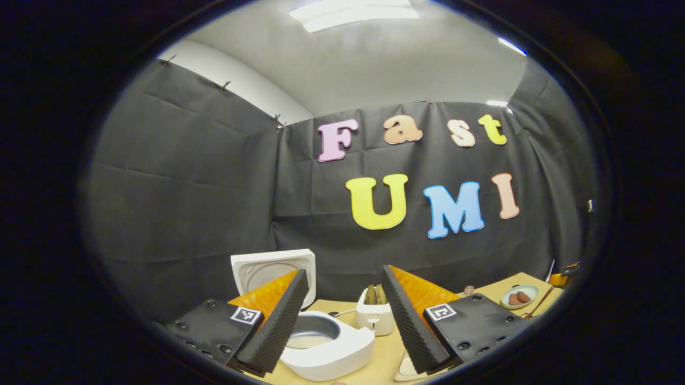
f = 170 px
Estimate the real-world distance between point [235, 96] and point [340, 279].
1.545 m
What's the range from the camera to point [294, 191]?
1.132 m
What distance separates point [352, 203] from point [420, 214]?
0.389 m
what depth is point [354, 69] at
1.771 m
